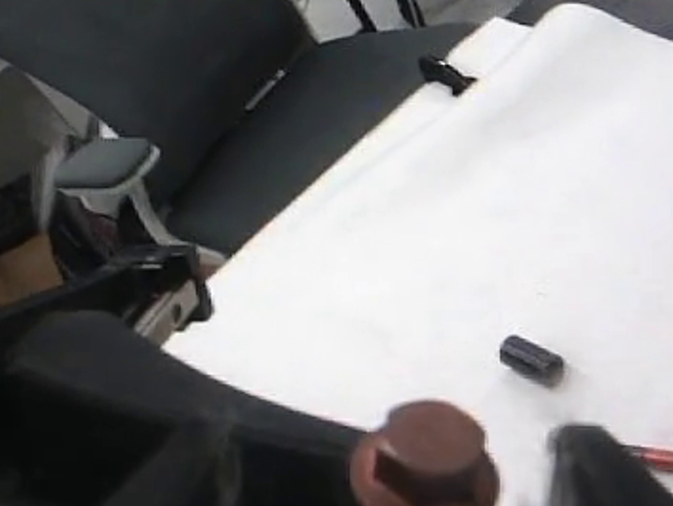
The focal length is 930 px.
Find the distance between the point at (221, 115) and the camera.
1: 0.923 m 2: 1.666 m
2
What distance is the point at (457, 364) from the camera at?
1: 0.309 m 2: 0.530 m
2
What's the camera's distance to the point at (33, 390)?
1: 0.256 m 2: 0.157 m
2
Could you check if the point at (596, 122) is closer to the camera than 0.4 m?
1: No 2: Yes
1
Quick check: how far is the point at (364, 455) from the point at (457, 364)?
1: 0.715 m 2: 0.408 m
2
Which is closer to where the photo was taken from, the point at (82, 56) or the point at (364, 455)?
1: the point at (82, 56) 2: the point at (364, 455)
2
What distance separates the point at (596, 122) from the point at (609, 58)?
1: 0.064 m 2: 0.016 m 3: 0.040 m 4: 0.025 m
1
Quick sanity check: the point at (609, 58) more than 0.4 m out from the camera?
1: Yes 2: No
1
